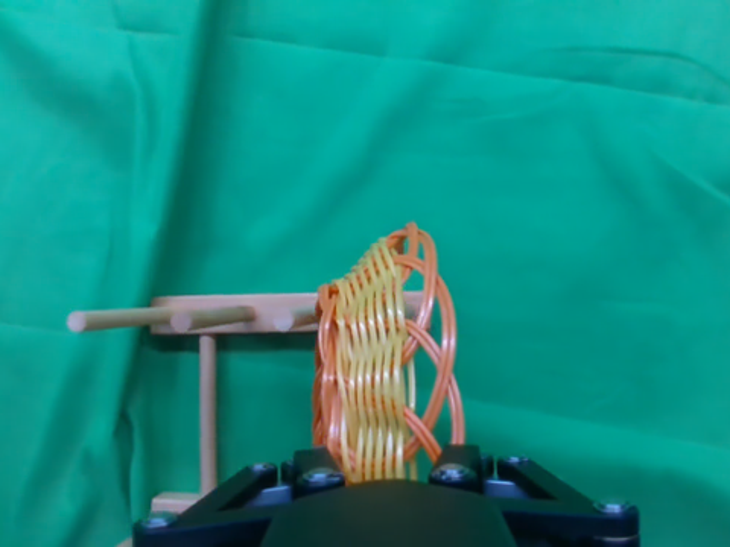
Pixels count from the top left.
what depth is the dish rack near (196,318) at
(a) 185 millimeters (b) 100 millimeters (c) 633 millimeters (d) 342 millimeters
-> d
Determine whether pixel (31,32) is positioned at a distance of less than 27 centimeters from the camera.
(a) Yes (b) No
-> b
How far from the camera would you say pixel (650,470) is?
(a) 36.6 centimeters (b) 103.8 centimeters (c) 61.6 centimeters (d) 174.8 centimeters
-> a
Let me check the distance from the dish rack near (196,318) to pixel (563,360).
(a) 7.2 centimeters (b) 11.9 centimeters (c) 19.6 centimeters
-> c
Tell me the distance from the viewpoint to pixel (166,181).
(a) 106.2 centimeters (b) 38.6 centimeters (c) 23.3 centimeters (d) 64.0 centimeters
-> b
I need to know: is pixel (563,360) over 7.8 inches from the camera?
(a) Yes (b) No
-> a
